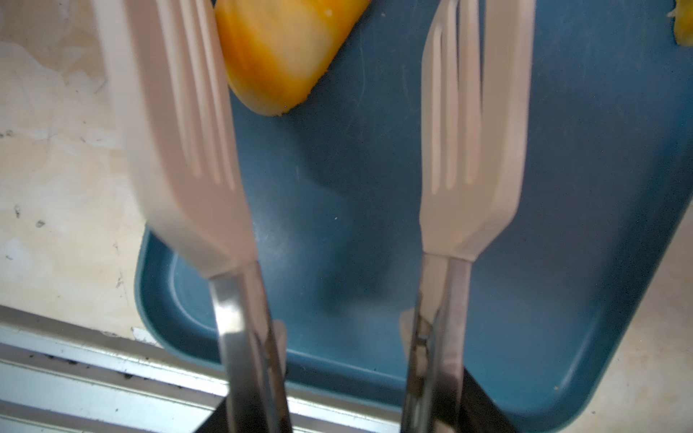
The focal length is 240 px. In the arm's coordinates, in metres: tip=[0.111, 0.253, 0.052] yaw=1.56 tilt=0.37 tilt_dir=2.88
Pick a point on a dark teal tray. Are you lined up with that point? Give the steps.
Dark teal tray: pixel (330, 160)
Spot straight below the gripper: (341, 301)
Gap right in the image ≈ -0.005 m
Gap up in the image ≈ 0.071 m
Image right, in the arm's axes = (cos(yaw), sin(yaw)) = (cos(1.56), sin(1.56)) = (0.011, 1.000)
Image up, in the arm's axes = (-sin(yaw), cos(yaw)) = (-1.000, 0.011)
Move = gap right × image right + gap up × image up = -0.005 × (0.011, 1.000) + 0.071 × (-1.000, 0.011) = (-0.071, -0.004) m
New position = tip + move = (0.111, 0.253) + (-0.071, -0.004) = (0.040, 0.249) m
Distance to move = √((-0.071)² + (-0.004)²) = 0.071 m
Lined up (within 0.02 m)? 0.071 ≥ 0.02, so no
